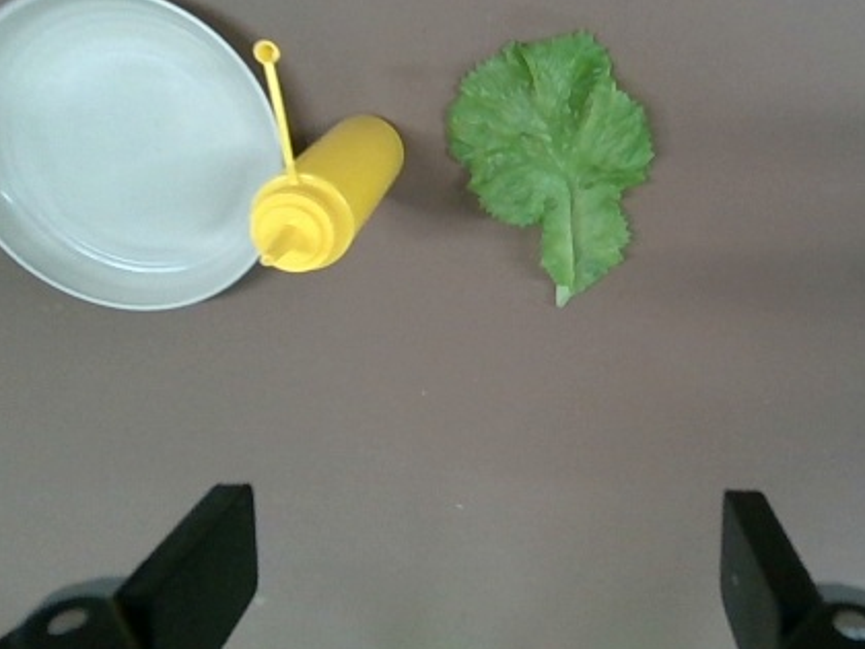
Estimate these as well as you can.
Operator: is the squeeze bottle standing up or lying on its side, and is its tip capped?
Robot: the tip is uncapped, with the attached cap sticking out to the side, but it's hard to say for sure from this angle whether the bottle is standing or lying down.
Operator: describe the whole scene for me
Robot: a plain brownish-grey surface is seen from above, with a pale round plate at the upper left and a yellow squeeze bottle by its edge. a frilly green leaf lies by itself to the right of the bottle. two black gripper fingers poke in from the bottom corners.
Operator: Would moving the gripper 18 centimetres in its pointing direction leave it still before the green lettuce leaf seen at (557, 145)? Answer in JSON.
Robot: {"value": true}
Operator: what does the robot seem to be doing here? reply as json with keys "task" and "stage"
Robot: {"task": "handling food-related items on a tabletop, maybe picking one up", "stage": "gripper open, nothing held yet"}
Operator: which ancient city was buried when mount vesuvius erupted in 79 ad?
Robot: pompeii (herculaneum was buried too)
